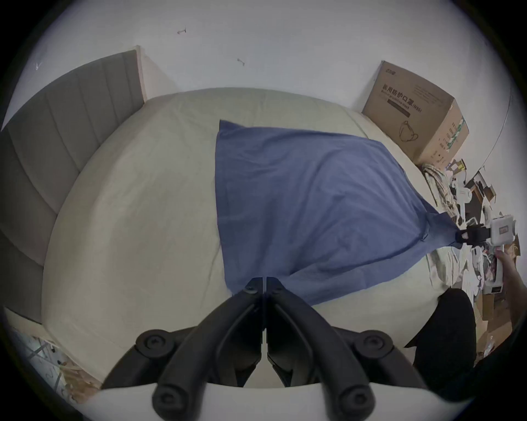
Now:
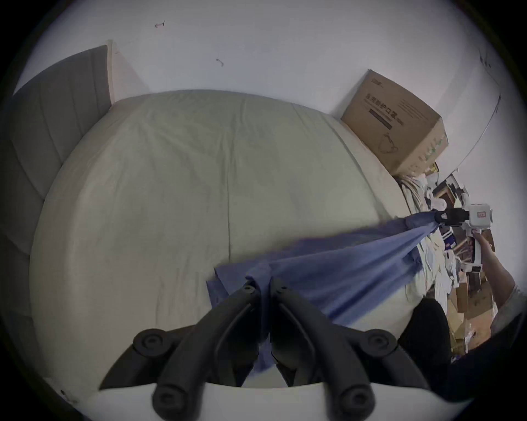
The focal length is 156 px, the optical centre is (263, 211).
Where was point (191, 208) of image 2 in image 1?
[213, 167]
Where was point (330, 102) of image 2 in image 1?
[350, 95]
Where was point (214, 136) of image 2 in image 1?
[237, 121]
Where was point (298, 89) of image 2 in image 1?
[316, 84]
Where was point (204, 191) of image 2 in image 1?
[225, 157]
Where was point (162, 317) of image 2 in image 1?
[169, 251]
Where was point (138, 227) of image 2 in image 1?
[165, 181]
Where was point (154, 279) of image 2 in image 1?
[171, 218]
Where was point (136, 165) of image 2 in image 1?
[168, 141]
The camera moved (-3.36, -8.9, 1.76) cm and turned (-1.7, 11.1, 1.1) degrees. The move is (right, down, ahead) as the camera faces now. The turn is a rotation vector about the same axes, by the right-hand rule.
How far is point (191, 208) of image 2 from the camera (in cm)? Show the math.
Same point in image 1: (213, 167)
Lens distortion: too large to triangulate
Depth by eye ≈ 25.4 cm
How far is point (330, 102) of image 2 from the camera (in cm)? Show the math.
Same point in image 1: (350, 95)
Lens distortion: too large to triangulate
Depth by eye ≈ 84.0 cm
